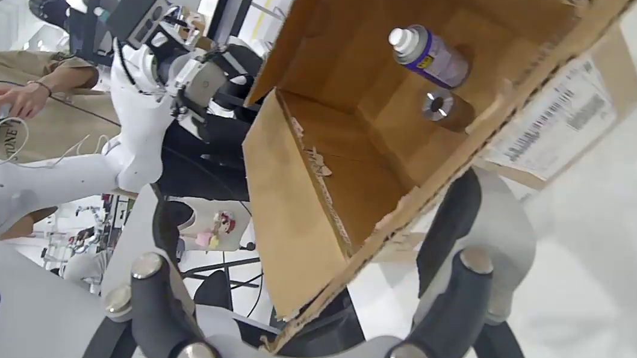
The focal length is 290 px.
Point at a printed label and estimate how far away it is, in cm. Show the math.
Pixel: (566, 114)
Endpoints: (513, 168), (603, 81)
Apparent size = √((603 - 513)² + (168 - 81)²) = 125 px
Physical size ≈ 8.3 cm
Distance from the camera = focal length · physical size / apparent size = 290 · 8.3 / 125 = 19.3 cm
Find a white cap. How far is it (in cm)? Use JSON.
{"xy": [400, 38], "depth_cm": 30.6}
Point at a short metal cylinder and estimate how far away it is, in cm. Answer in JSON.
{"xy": [439, 106], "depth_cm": 32.4}
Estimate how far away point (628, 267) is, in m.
0.21
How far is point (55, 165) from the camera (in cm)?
54.0
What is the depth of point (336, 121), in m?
0.47
